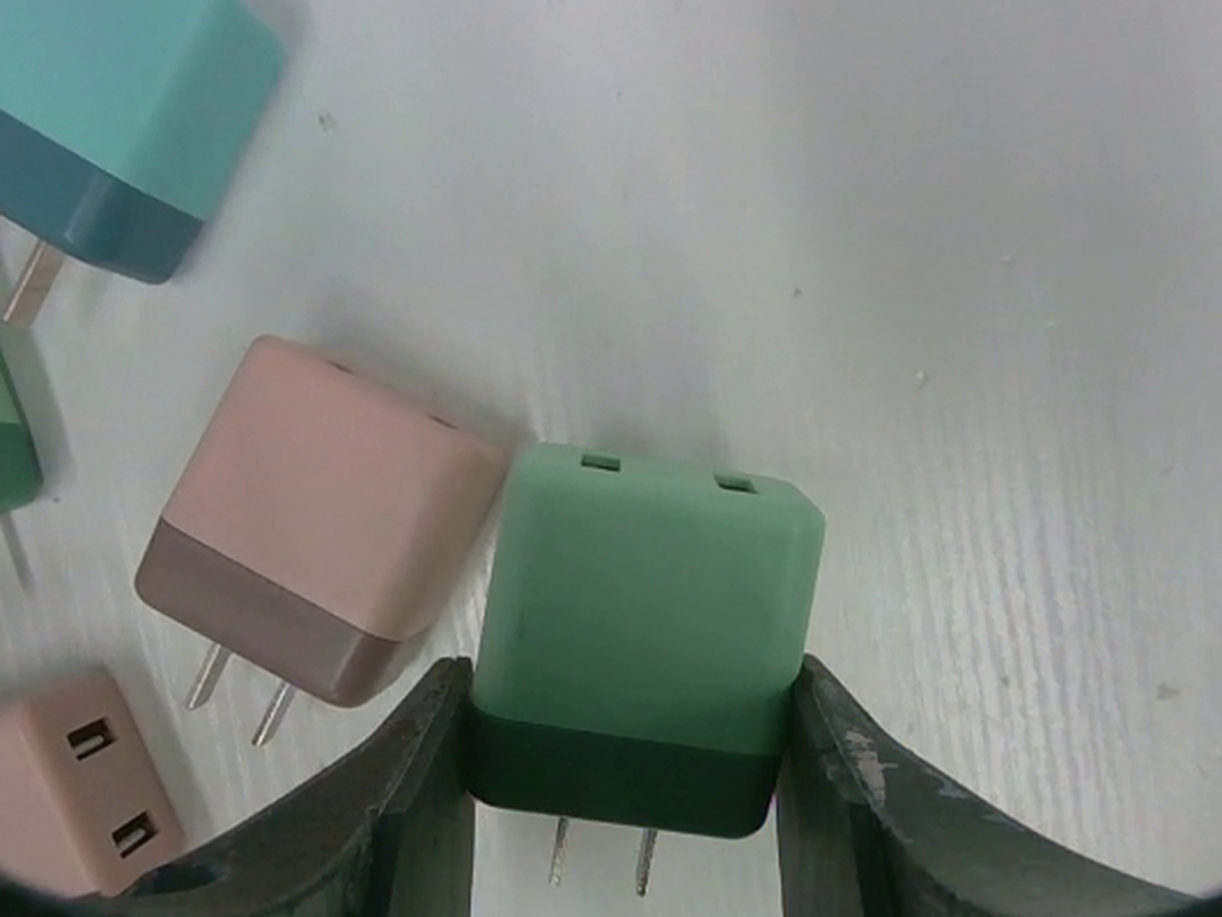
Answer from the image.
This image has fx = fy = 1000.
(1) Judging by the image, how wide do you think the green plug at pixel (655, 550) is?
a) 0.039 meters
b) 0.071 meters
c) 0.012 meters
d) 0.021 meters
Solution: a)
(2) How far back from the lens is the green plug at pixel (655, 550)?
a) 0.229 meters
b) 0.121 meters
c) 0.063 meters
d) 0.435 meters
Solution: b)
(3) Estimate, in the real 3D scene, the distance from the green plug at pixel (655, 550) to the pink plug at pixel (336, 488).
a) 0.054 meters
b) 0.019 meters
c) 0.032 meters
d) 0.091 meters
Solution: a)
(4) Depth to the pink plug at pixel (336, 488), please.
a) 0.145 meters
b) 0.082 meters
Solution: a)
